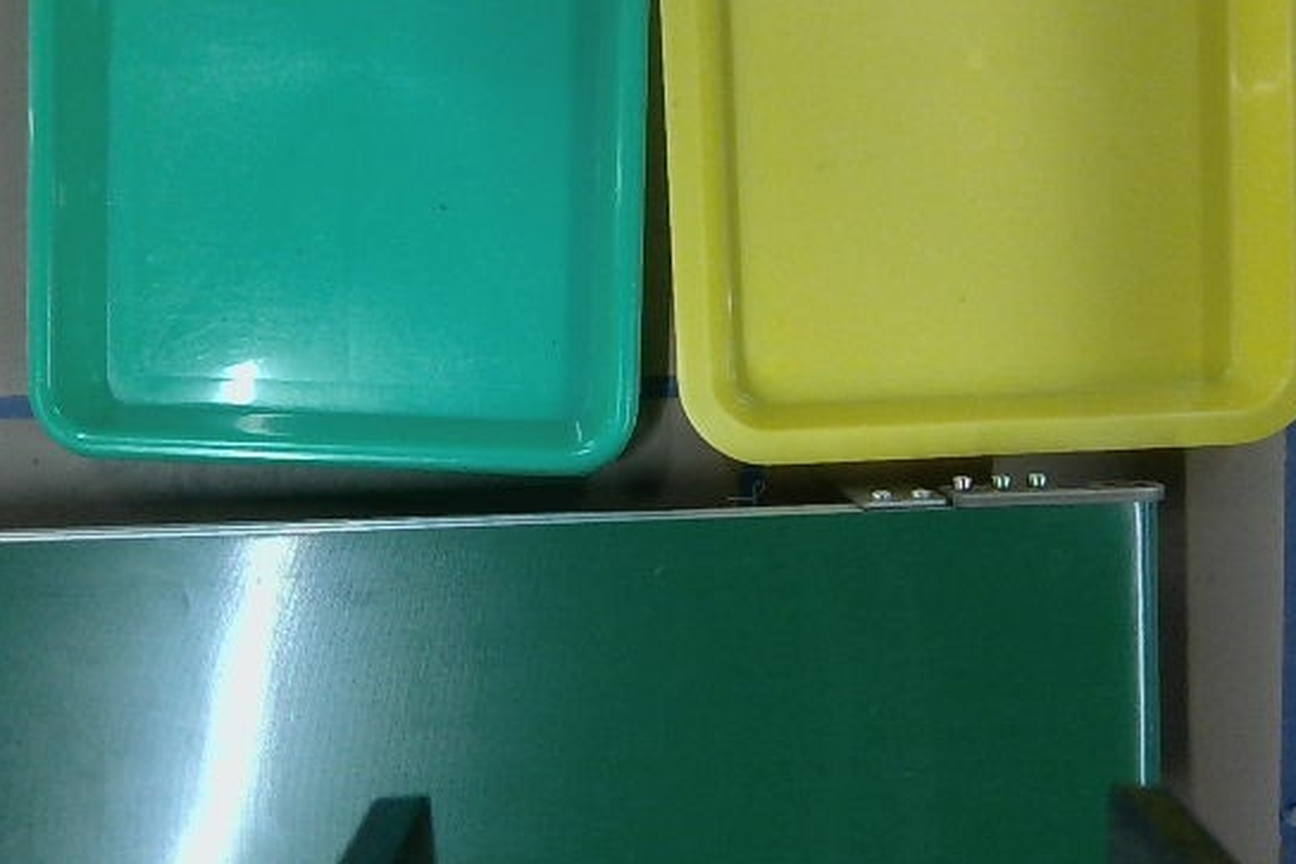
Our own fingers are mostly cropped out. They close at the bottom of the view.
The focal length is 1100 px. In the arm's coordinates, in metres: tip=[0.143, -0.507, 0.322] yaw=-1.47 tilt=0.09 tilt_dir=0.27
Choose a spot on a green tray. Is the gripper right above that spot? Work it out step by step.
Green tray: at (339, 77)
Going straight down, the gripper lands at: (727, 567)
Gap right in the picture ≈ -0.162 m
Gap up in the picture ≈ 0.203 m
Picture right, in the arm's axes = (cos(yaw), sin(yaw)) = (cos(-1.47), sin(-1.47)) = (0.101, -0.995)
Picture up, in the arm's axes = (-sin(yaw), cos(yaw)) = (0.995, 0.101)
Move = gap right * picture right + gap up * picture up = -0.162 * (0.101, -0.995) + 0.203 * (0.995, 0.101) = (0.186, 0.182) m
Goal = tip + move = (0.143, -0.507) + (0.186, 0.182) = (0.329, -0.325) m
Distance to move = sqrt(0.186^2 + 0.182^2) = 0.260 m
Lined up (within 0.02 m)? 0.260 >= 0.02, so no
